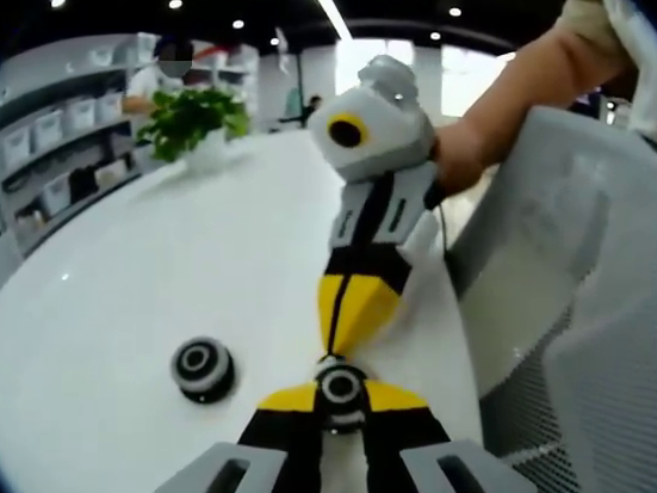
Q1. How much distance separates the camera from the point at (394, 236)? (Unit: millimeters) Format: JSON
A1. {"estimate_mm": 138}

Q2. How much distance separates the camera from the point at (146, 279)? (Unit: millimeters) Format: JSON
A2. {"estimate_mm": 238}

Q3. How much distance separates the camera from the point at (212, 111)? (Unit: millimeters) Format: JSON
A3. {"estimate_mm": 583}

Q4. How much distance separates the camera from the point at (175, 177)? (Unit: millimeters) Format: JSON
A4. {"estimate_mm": 726}

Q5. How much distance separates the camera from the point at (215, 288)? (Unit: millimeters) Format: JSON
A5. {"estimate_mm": 221}

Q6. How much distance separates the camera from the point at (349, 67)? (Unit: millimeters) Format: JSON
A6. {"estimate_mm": 3896}

